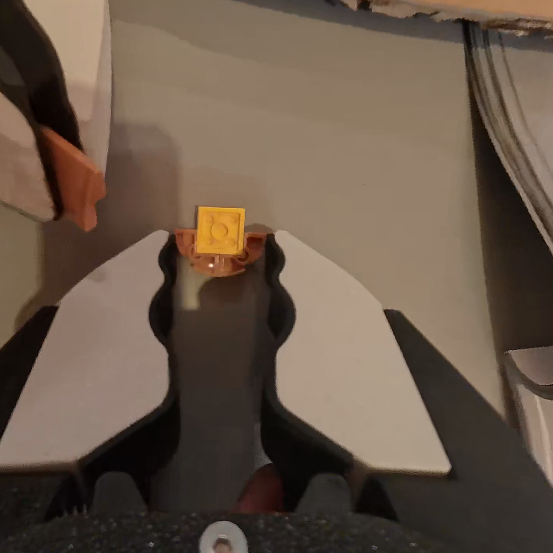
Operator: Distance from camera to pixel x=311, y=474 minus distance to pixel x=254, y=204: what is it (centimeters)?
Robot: -8
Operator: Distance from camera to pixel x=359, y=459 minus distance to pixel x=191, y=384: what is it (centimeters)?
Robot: -8
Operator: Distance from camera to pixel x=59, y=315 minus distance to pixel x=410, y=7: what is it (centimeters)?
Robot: -7
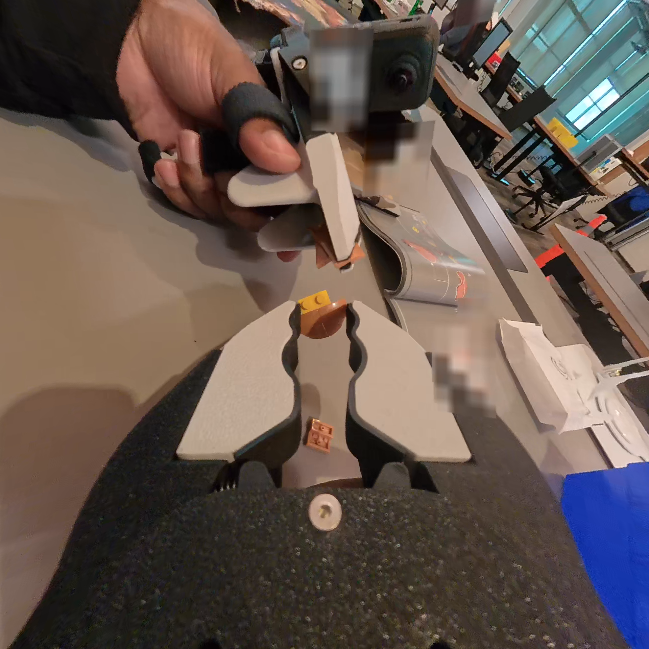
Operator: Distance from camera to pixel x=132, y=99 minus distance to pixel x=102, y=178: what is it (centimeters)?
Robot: -3
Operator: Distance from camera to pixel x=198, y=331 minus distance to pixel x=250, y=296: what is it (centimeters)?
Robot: -3
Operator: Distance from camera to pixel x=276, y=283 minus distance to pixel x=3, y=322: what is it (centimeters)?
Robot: 9
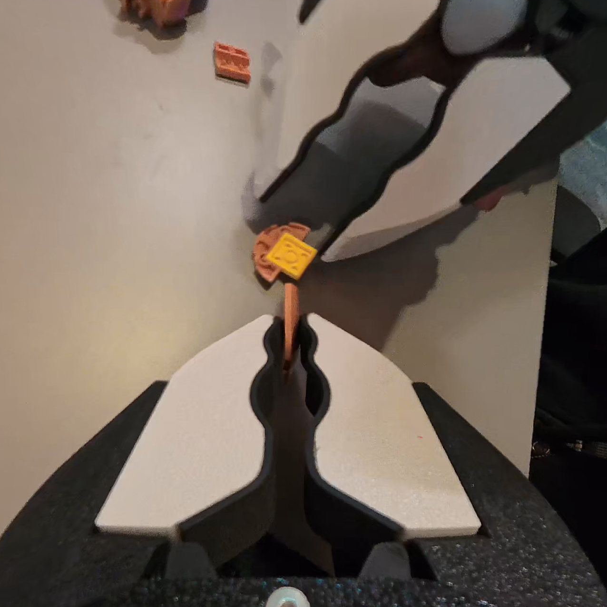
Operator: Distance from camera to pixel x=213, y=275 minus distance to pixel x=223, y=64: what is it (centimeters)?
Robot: -4
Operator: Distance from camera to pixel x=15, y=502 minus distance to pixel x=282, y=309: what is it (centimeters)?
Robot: -6
